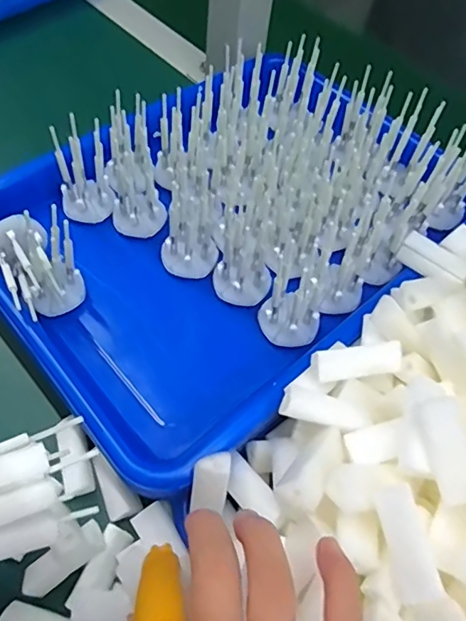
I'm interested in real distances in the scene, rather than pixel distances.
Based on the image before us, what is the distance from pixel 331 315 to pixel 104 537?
192 mm

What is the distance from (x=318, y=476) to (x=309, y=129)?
27.3cm

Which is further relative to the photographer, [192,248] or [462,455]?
[192,248]

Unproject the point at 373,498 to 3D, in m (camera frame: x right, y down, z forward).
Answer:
(0.063, 0.084, 0.243)

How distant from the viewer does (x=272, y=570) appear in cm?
20.2

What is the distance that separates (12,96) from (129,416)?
42.5 centimetres

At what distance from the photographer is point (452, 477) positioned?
0.244m

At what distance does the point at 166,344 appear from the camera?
0.344m

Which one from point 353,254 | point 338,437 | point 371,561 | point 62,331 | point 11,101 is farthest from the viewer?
point 11,101

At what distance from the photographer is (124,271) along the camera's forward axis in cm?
36.9

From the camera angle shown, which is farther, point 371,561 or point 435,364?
point 435,364

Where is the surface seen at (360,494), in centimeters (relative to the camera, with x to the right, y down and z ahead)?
(5.7, 8.3, 24.6)

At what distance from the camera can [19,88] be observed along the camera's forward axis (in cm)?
56.1

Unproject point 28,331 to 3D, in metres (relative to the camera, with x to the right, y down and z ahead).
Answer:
(-0.123, 0.013, 0.314)

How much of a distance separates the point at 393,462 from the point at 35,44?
57.2cm

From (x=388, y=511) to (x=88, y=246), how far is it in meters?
0.260

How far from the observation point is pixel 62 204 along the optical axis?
383 mm

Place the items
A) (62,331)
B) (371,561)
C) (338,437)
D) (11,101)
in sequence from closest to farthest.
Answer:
(371,561) → (338,437) → (62,331) → (11,101)

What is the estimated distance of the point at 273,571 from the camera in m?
0.202

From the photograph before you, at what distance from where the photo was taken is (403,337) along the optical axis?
0.983ft

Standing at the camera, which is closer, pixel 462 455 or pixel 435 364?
pixel 462 455

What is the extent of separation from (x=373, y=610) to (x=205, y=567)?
81 mm

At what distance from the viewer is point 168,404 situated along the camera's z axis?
320 mm
